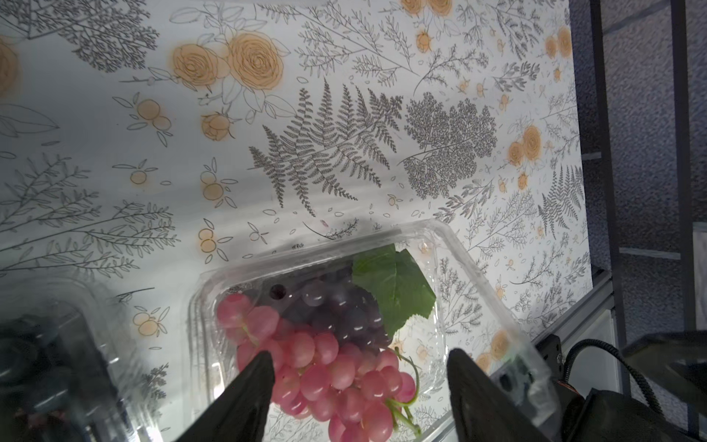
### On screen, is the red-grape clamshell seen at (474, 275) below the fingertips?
No.

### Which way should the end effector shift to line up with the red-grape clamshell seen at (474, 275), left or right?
right

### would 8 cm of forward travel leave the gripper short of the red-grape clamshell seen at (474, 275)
Yes.

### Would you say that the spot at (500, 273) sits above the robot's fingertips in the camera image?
Yes.

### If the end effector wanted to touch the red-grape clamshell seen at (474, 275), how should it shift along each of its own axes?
14.5 cm to the right; 10.9 cm down; 18.4 cm forward.

